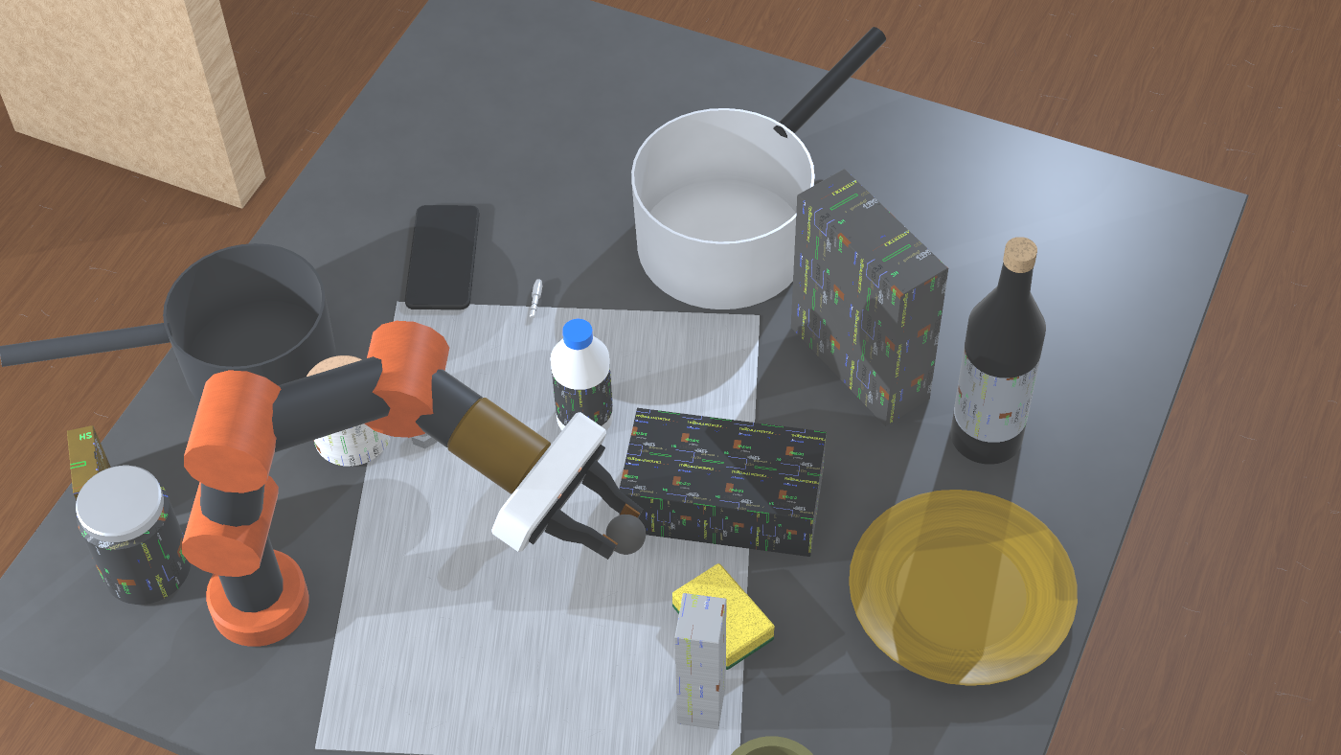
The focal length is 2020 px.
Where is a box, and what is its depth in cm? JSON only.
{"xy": [866, 296], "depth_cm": 202.9}
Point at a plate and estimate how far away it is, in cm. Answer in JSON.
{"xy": [963, 587], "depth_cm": 201.7}
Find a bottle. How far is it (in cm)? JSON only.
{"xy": [581, 376], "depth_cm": 205.2}
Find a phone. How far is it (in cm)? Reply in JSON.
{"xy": [443, 257], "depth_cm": 228.0}
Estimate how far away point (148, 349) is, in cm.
300.5
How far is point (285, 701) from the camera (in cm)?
195.9
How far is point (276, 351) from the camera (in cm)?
221.1
